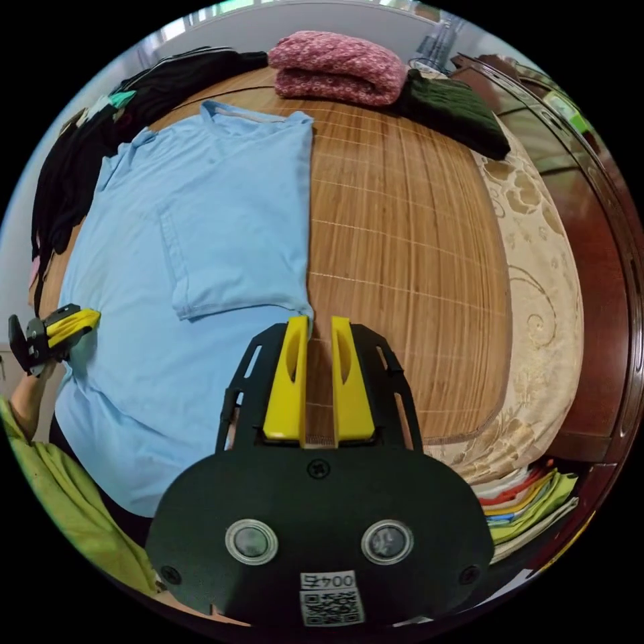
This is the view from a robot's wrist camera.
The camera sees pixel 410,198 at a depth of 22.0 centimetres.
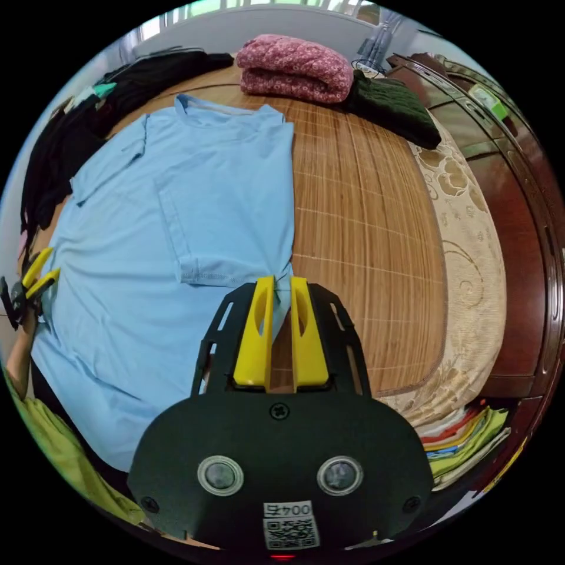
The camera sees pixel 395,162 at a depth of 25.6 centimetres.
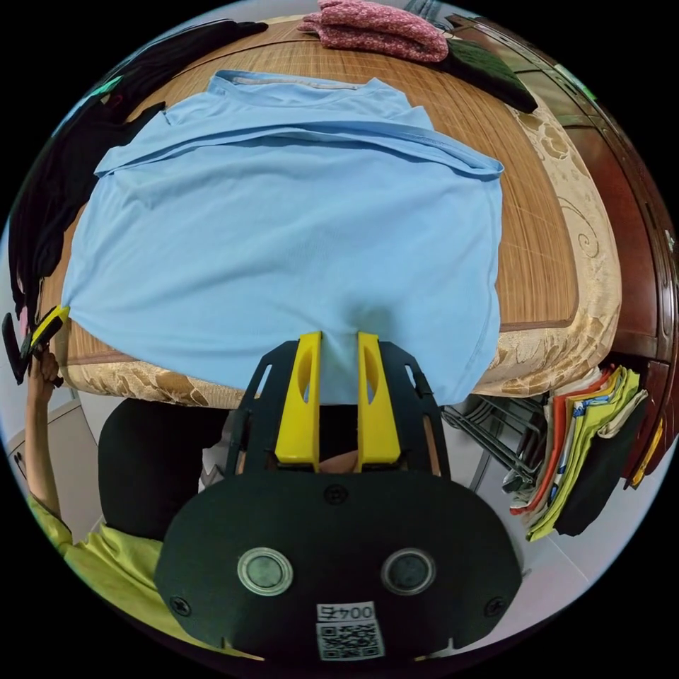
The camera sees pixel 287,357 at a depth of 10.0 centimetres.
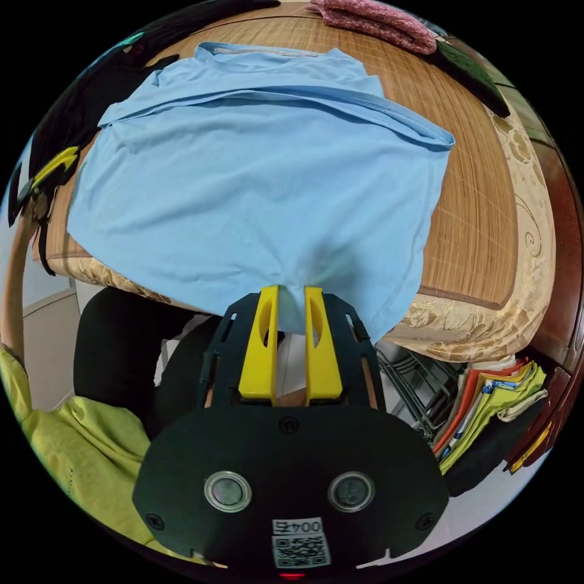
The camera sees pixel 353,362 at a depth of 7.0 centimetres.
